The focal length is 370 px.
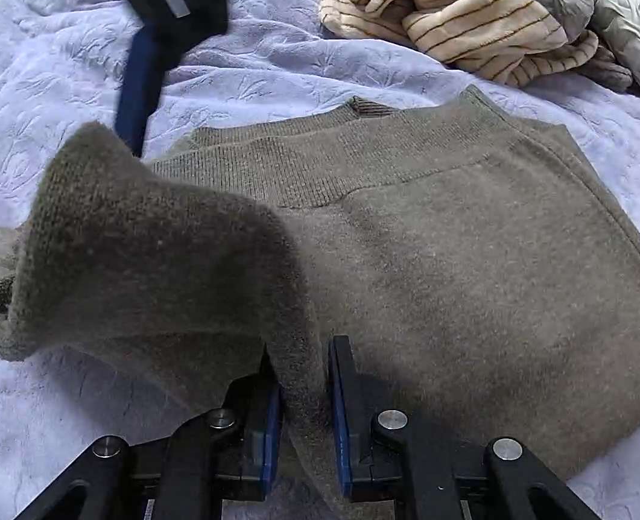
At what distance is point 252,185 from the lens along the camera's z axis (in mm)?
233

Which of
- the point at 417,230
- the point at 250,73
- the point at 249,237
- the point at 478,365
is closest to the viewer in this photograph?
the point at 249,237

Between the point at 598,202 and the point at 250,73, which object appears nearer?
the point at 598,202

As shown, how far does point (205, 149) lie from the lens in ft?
0.833

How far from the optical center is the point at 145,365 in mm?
116

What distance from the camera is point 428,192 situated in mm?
227

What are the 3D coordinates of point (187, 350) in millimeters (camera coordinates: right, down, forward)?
(-44, 31, 118)

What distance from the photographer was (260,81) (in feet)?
1.032

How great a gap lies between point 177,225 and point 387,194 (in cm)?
17.2

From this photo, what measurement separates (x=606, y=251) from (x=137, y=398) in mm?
295

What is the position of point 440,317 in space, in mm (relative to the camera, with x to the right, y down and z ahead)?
(59, 28, 174)

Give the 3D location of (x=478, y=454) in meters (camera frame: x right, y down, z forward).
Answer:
(0.035, 0.043, 0.068)

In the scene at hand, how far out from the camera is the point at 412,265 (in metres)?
0.192

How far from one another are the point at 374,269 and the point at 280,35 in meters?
0.288

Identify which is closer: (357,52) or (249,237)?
(249,237)

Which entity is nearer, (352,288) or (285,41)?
(352,288)

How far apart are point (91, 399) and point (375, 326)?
151 mm

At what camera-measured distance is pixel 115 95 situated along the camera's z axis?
30.0cm

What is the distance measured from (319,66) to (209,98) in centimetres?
11.4

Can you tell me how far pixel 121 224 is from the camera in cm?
6.6

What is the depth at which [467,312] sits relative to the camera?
17.5 cm

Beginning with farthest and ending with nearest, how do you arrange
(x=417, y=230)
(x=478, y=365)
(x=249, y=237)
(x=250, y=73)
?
(x=250, y=73) → (x=417, y=230) → (x=478, y=365) → (x=249, y=237)

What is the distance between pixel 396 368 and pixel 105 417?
0.145 metres
